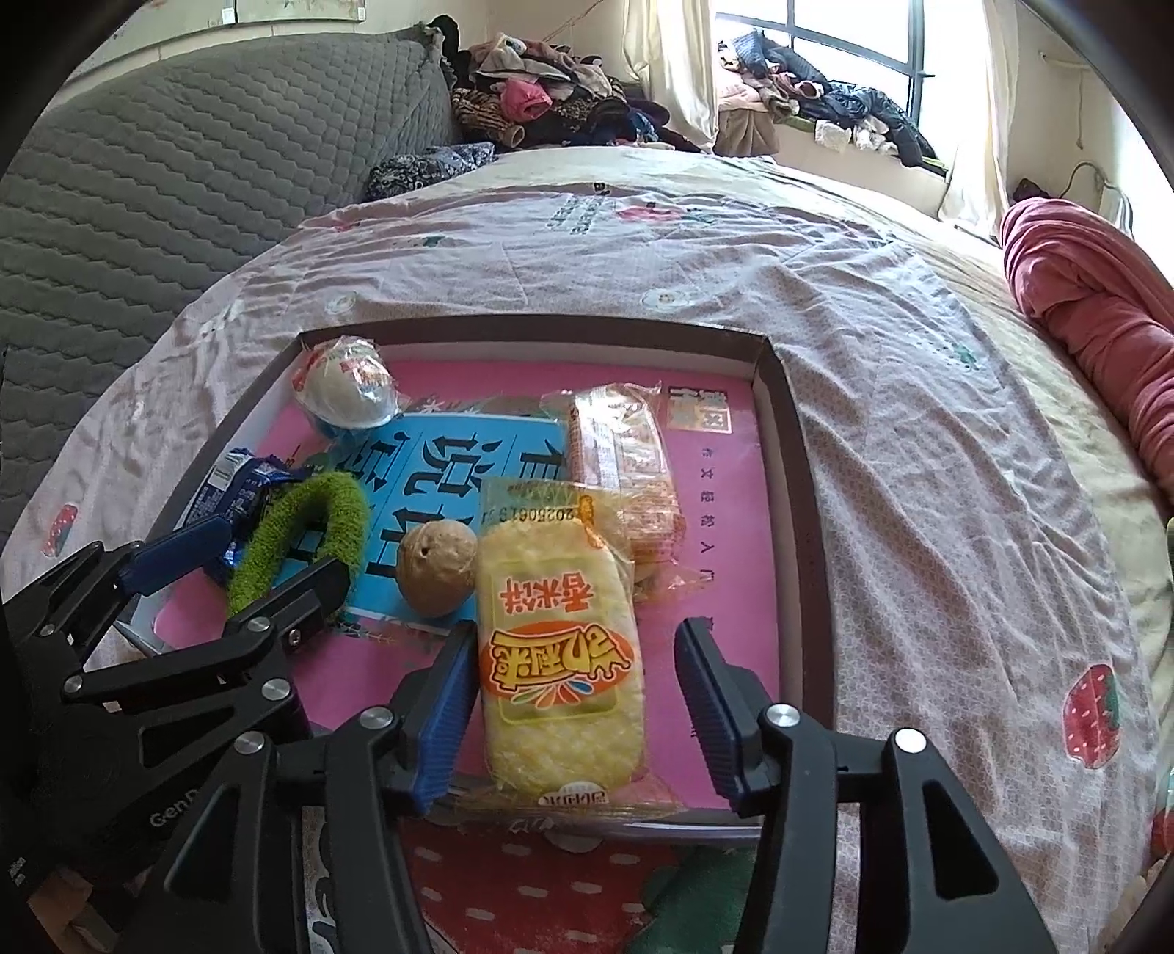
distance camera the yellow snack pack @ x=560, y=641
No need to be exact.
11 centimetres
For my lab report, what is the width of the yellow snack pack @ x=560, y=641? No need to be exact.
4 centimetres
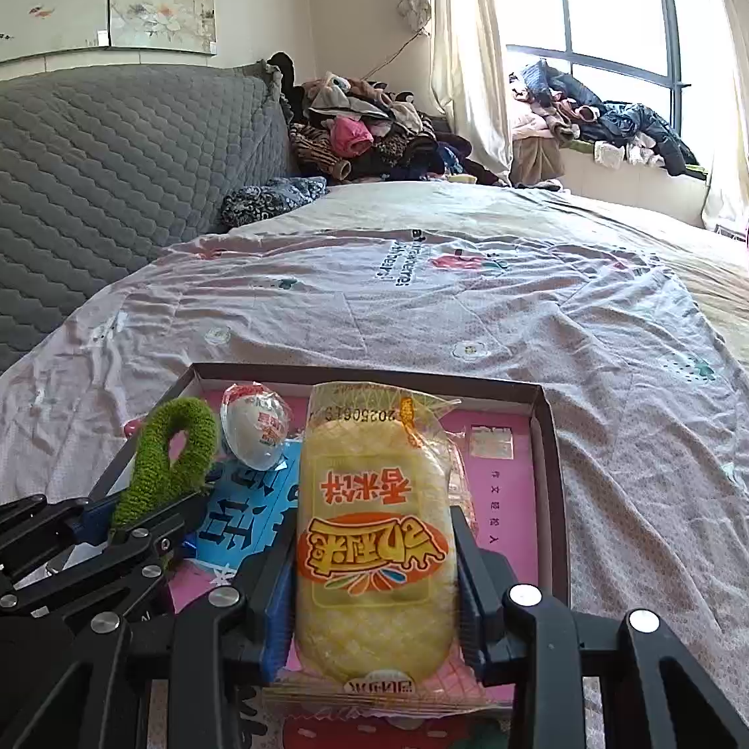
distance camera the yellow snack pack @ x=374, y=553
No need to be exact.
9 centimetres
